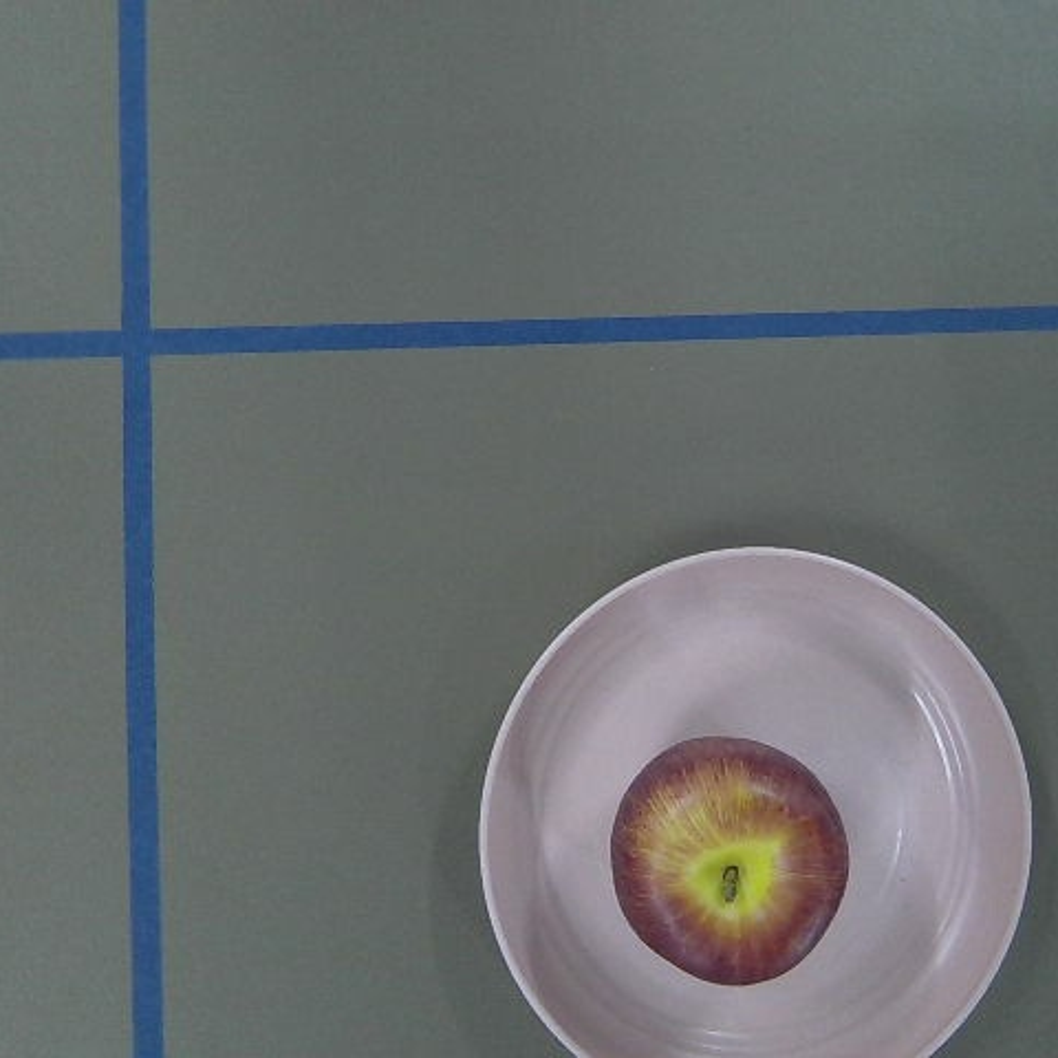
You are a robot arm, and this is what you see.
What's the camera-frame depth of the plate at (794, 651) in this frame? roughly 39.7cm
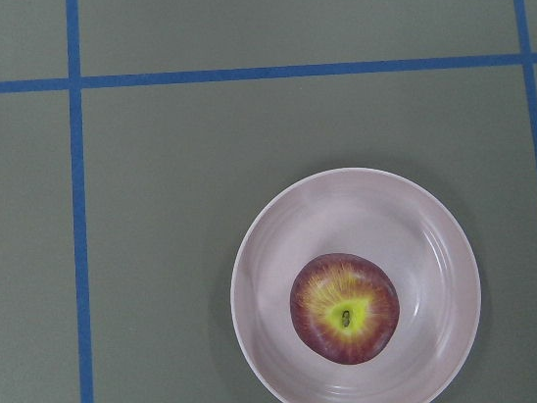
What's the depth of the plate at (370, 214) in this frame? roughly 39.0cm
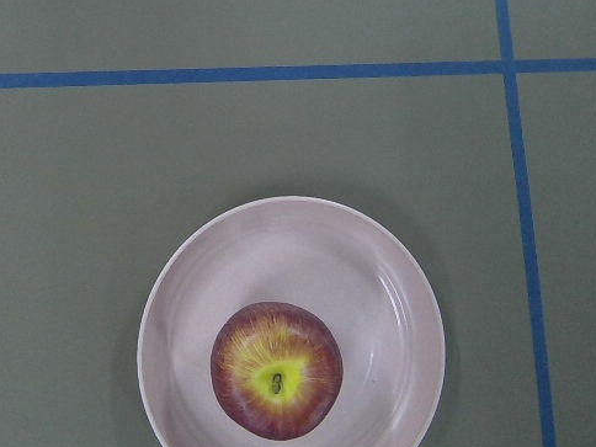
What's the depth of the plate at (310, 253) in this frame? roughly 39.8cm
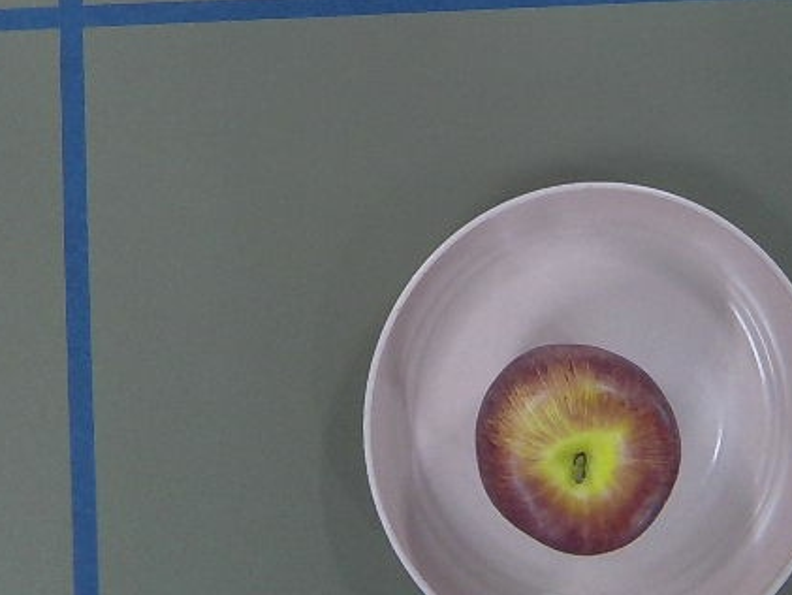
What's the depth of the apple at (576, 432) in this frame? roughly 32.2cm
